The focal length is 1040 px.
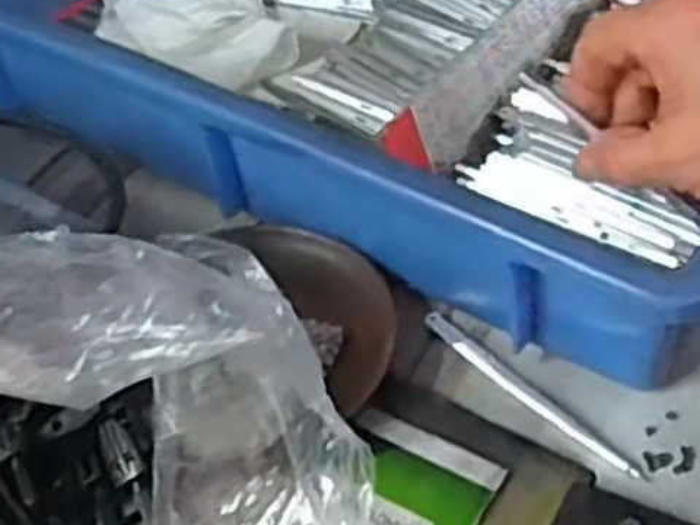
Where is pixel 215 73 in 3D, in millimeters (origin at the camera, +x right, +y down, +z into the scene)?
(-65, -93, 521)

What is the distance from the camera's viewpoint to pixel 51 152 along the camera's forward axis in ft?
1.636

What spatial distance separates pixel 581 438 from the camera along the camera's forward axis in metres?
0.373

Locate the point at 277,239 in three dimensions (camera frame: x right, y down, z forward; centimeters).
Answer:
(-2.9, -1.0, 44.1)

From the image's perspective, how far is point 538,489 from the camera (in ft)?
1.184

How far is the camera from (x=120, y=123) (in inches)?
18.89

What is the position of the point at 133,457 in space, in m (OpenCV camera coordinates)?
(-0.073, 0.067, 0.368)

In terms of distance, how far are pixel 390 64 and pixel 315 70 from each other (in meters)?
0.036

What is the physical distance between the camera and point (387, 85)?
0.482 m

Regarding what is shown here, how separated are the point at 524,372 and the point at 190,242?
0.445 ft

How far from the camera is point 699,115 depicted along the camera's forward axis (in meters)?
0.313

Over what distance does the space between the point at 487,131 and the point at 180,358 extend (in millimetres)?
190

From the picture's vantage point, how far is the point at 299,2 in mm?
583

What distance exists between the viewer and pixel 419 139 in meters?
0.408

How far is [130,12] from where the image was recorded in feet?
1.855

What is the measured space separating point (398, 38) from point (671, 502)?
0.260 meters
